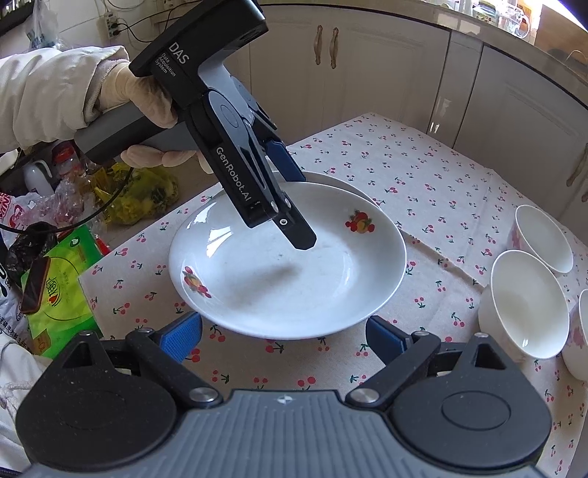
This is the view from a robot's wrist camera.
1. Identify whichever of the spot at pixel [497, 227] and the spot at pixel [318, 378] lies farther from the camera.
the spot at pixel [497, 227]
2. Estimate the camera's range to the spot at pixel [479, 221]. (in centimeters)
29.7 centimeters
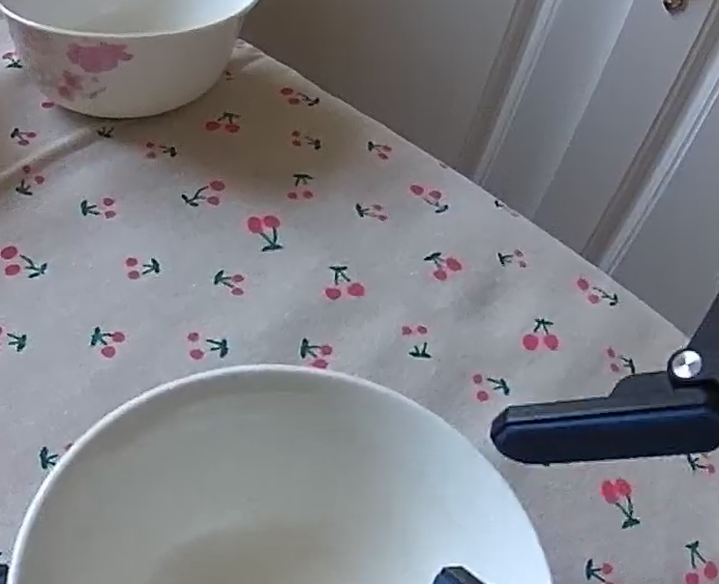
3. Identify whichever of the spot at pixel [358, 37] and the spot at pixel [276, 152] lies farther from the camera.
the spot at pixel [358, 37]
4. Estimate the camera's range to the spot at pixel [218, 257]. (in centimeters)
26.4 centimeters
